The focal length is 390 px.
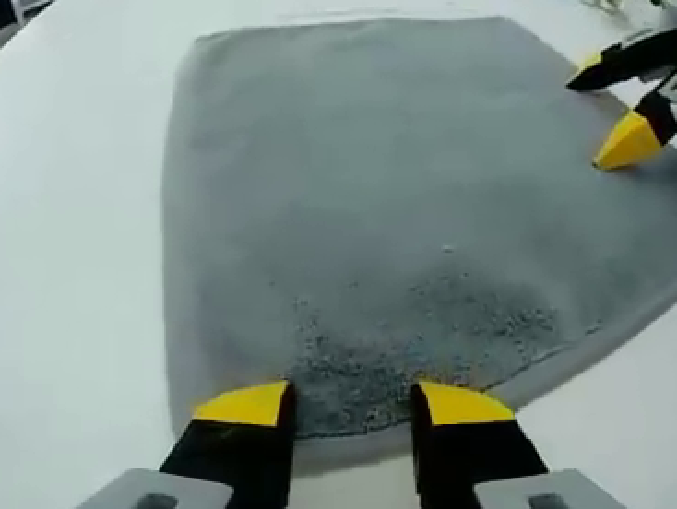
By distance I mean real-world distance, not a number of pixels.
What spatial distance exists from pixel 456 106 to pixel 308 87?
10.3 centimetres

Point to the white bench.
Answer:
[32,259]

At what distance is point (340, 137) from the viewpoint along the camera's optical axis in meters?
0.22

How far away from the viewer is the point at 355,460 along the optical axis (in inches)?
4.56

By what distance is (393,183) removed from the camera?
0.638ft

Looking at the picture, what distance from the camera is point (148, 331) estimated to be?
141 mm

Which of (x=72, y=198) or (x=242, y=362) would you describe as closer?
(x=242, y=362)

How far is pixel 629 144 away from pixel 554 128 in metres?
0.06

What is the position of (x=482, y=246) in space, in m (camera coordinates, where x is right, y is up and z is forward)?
(0.065, 0.003, 0.169)

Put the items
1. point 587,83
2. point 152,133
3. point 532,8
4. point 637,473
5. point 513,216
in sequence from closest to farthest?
point 637,473 → point 513,216 → point 152,133 → point 587,83 → point 532,8

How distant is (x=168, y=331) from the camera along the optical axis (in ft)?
0.47

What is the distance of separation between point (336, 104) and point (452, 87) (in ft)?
0.30

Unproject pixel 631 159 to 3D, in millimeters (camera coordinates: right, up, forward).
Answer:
(188, 56, 195)

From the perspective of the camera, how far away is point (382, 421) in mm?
122

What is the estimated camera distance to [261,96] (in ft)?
0.81

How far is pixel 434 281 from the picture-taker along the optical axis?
0.16 meters

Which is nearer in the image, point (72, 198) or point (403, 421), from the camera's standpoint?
point (403, 421)

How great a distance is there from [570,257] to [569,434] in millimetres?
86

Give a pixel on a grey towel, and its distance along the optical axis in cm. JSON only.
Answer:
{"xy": [419, 214], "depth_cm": 18.1}
